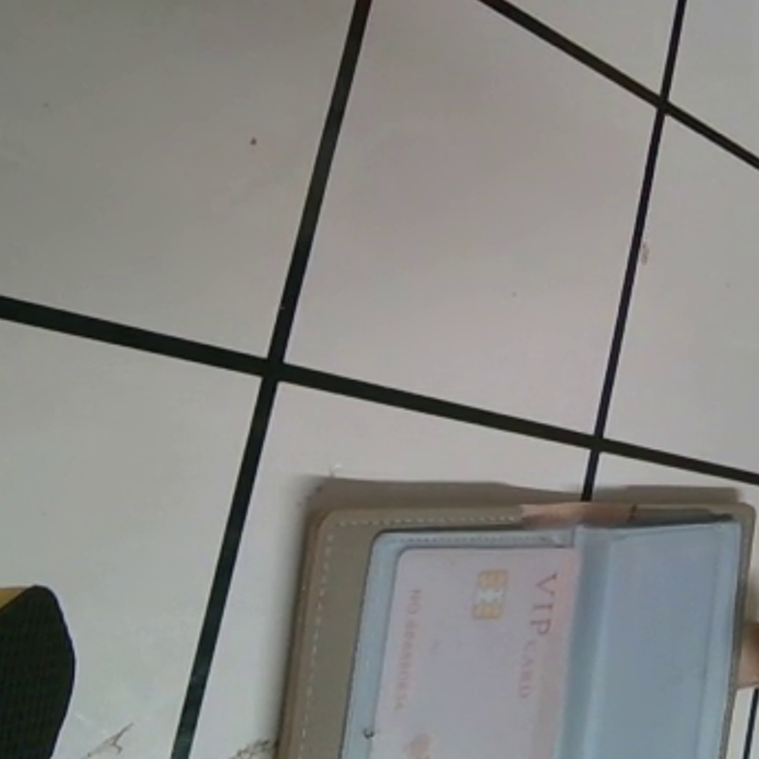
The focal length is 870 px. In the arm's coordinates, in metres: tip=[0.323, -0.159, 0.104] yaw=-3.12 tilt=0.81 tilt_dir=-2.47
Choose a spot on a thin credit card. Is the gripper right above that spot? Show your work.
Thin credit card: at (461, 735)
Going straight down, the gripper lands at: (168, 487)
Offset right in the image ≈ 0.066 m
Offset up in the image ≈ -0.065 m
Image right, in the arm's axes = (cos(yaw), sin(yaw)) = (cos(-3.12), sin(-3.12)) = (-1.000, -0.022)
Image up, in the arm's axes = (-sin(yaw), cos(yaw)) = (0.022, -1.000)
Move = offset right × image right + offset up × image up = 0.066 × (-1.000, -0.022) + (-0.065) × (0.022, -1.000) = (-0.067, 0.064) m
Target = tip + move = (0.323, -0.159) + (-0.067, 0.064) = (0.256, -0.095) m
Distance to move = √((-0.067)² + 0.064²) = 0.093 m
Lined up (within 0.02 m)? 0.093 ≥ 0.02, so no
